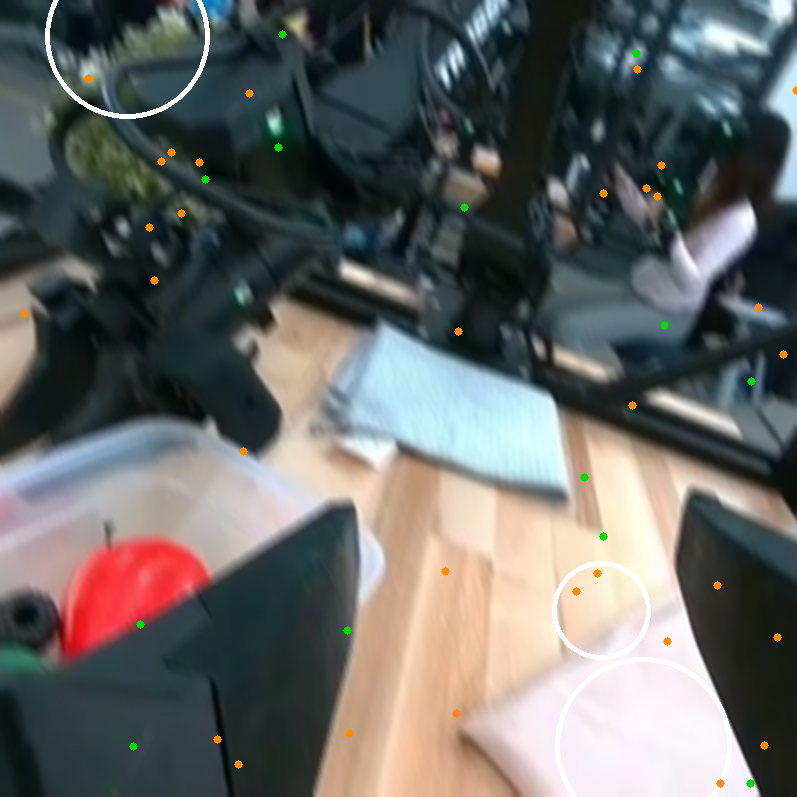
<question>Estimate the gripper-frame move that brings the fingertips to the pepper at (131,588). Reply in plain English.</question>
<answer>I can touch the pepper at (131,588) with my fingertips by moving 122 mm to the left, 91 mm down and 117 mm forward.</answer>
